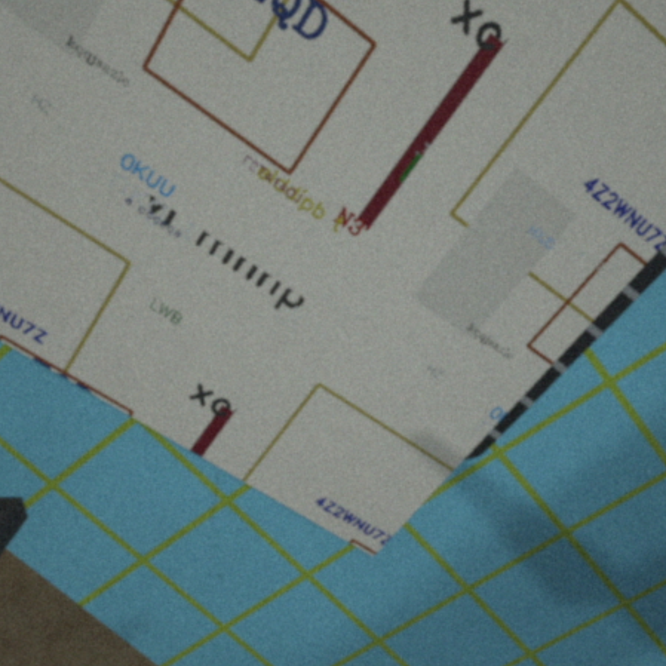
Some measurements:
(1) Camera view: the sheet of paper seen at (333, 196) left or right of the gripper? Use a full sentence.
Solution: With the gripper as reference, the sheet of paper sits to the left.
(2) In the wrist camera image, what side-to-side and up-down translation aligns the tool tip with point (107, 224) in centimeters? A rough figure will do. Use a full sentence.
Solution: The gripper is lined up with point (107, 224) once it moves 8 cm left and 1 cm up.
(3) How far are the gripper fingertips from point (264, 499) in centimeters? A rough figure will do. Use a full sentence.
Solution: The gap from the gripper tips to point (264, 499) is around 15 cm.
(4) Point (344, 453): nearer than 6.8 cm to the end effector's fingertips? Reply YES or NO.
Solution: NO.
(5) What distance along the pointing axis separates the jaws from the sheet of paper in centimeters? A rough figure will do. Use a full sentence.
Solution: In the gripper's forward direction, the gap from the tips to the sheet of paper measures 12 cm.
